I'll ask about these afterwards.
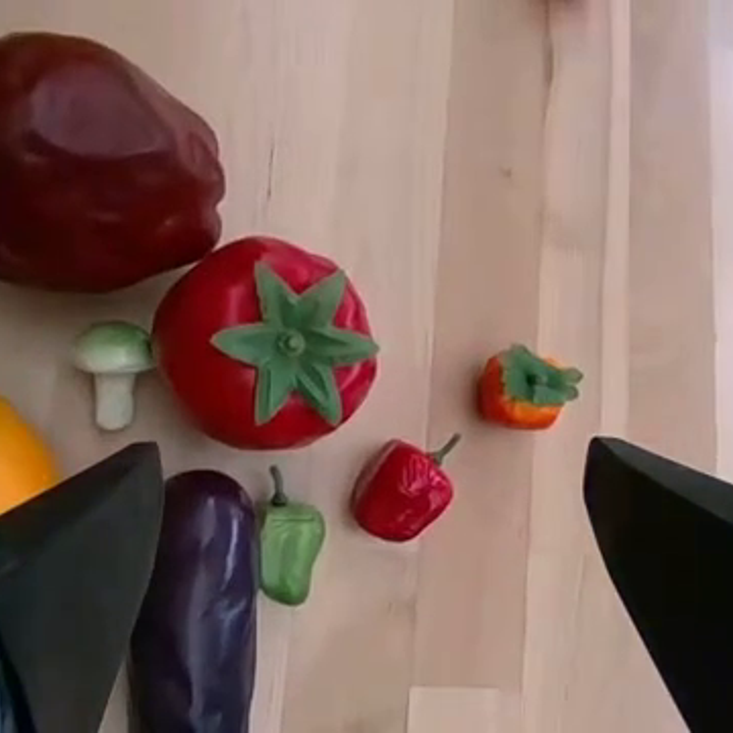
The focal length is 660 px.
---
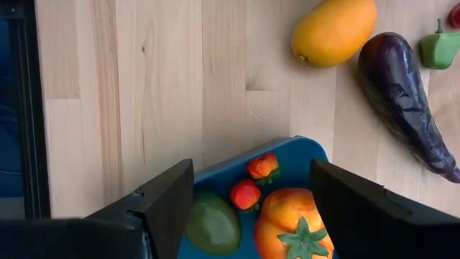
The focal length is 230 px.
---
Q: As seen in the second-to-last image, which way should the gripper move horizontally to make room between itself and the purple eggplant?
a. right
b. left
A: a
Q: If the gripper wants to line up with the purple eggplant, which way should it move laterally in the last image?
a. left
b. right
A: b
